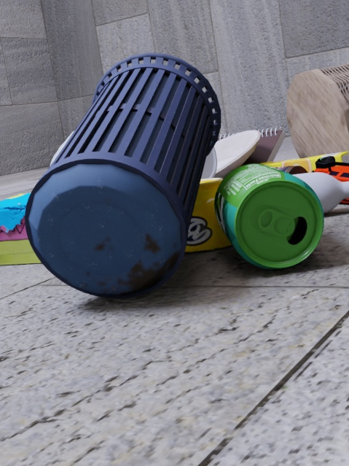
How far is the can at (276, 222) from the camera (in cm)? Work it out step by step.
Opposite edges: (216, 213), (324, 213)
True size ≈ 9.9 cm
Size in the image = 324 - 216 = 108 px
Focal length ≈ 670 px
Distance = focal length × true size / size in the image = 670 × 9.9 / 108 = 61.4 cm
